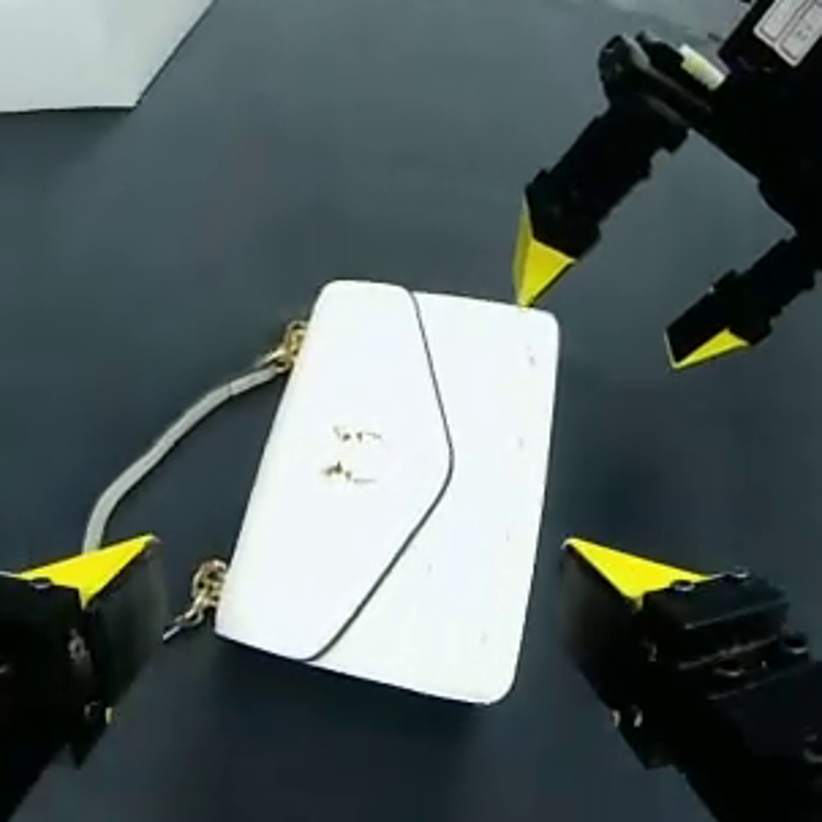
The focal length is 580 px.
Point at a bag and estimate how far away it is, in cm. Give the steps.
Position in the image: (404, 483)
Opposite edges: (264, 454), (540, 515)
Span in the image = √((540 − 264)² + (515 − 454)²) = 283 px
Actual span ≈ 13.2 cm
Depth = focal length × actual span ÷ span in the image = 580 × 13.2 ÷ 283 = 27.1 cm
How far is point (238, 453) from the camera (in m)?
0.322
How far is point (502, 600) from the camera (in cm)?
22.8
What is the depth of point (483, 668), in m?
0.213
